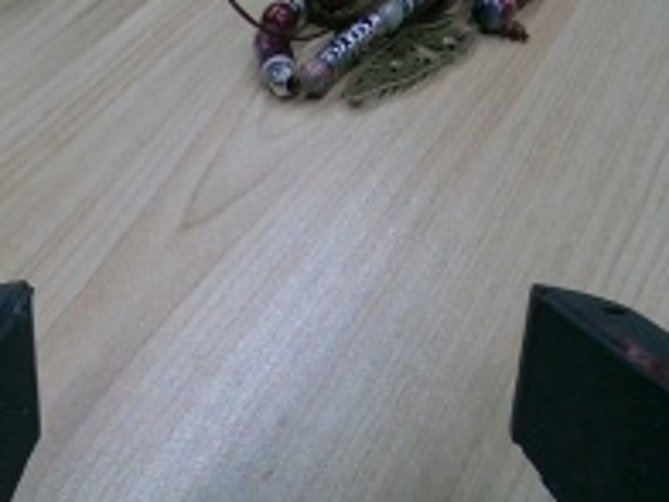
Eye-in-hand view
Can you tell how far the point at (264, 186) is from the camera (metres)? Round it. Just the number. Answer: 0.17
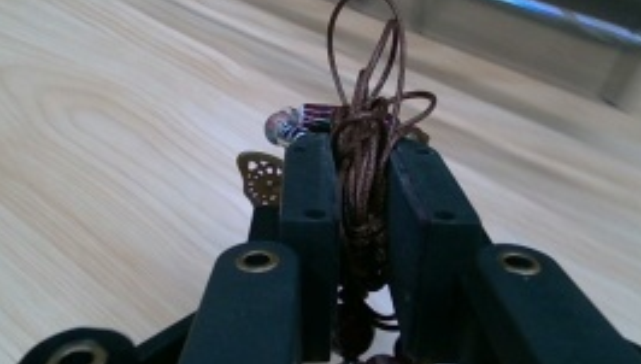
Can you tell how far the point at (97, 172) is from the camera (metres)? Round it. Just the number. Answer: 0.20
